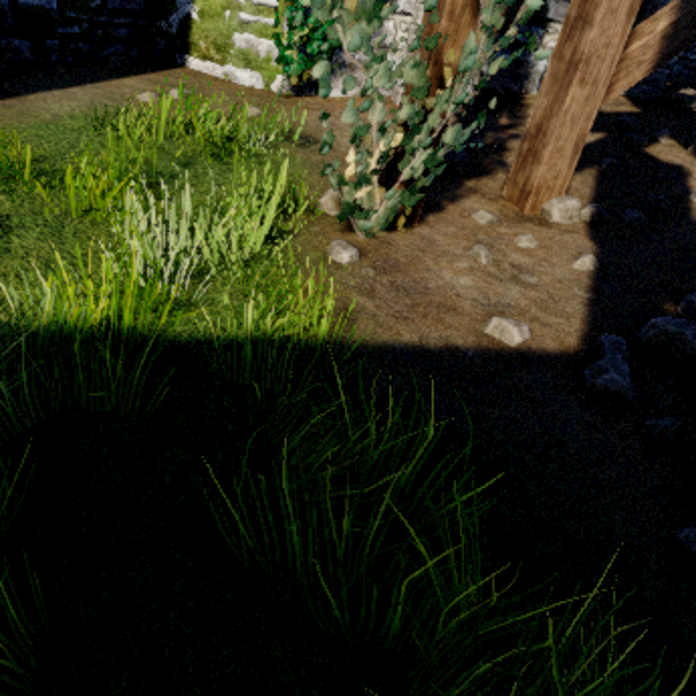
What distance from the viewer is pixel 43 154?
4.47m

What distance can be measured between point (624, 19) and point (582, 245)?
1.67 meters

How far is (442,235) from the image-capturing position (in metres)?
4.85

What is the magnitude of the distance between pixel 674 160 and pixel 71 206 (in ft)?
19.9

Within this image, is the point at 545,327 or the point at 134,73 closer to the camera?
the point at 545,327

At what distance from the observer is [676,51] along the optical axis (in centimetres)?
499

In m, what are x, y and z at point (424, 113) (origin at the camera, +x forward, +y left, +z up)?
(4.18, -0.50, 1.58)

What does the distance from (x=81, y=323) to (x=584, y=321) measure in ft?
9.66

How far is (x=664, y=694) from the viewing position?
7.59 feet

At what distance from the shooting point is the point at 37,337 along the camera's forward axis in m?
2.63

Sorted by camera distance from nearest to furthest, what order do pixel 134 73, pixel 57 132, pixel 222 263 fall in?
pixel 222 263
pixel 57 132
pixel 134 73

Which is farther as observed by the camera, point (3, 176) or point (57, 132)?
point (57, 132)

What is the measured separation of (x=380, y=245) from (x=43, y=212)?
2255mm

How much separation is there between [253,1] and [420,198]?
13.8 feet

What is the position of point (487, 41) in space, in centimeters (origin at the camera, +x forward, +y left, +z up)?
(401, -88, 199)

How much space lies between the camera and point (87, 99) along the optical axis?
5.76 meters

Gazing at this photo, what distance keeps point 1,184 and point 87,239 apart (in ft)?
3.02

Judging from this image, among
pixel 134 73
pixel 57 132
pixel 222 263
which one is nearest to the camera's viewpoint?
pixel 222 263

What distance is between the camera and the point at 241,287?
3620 millimetres

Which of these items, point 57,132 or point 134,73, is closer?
point 57,132

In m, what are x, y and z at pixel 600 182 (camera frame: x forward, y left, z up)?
(6.30, -2.35, 1.63)

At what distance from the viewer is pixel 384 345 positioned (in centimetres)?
349

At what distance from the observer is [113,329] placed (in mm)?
3028
